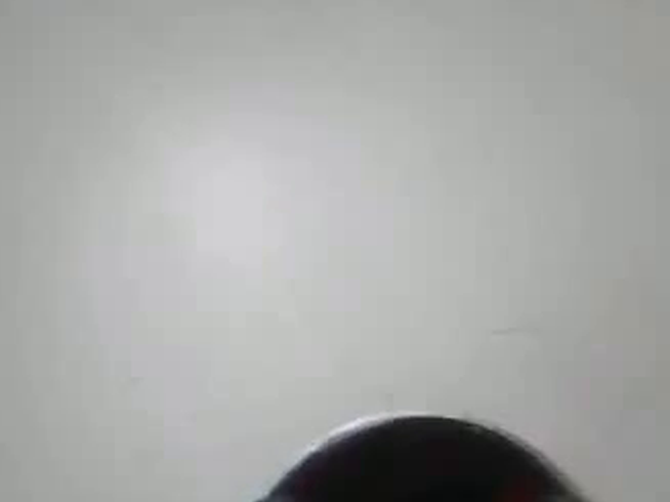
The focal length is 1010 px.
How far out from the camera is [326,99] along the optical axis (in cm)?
30.4

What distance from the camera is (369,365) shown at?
0.27m

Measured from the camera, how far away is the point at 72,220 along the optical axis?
32.1 cm

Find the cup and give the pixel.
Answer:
(416,457)

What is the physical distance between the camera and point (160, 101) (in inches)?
12.90

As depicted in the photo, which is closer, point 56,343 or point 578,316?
point 578,316

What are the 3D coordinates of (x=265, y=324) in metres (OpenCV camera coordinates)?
(-0.019, 0.020, 0.281)

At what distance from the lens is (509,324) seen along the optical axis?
255 mm

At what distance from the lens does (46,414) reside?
29.5cm

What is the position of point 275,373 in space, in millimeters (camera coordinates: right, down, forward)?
(-16, 33, 273)

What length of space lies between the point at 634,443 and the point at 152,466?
0.13 metres

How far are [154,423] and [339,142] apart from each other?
9.5 cm

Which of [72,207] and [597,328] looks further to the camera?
[72,207]

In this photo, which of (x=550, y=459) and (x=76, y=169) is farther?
(x=76, y=169)

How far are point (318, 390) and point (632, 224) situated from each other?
0.09 m

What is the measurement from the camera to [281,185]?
0.30 meters

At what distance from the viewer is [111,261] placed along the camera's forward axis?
309mm

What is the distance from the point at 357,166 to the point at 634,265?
3.35 inches
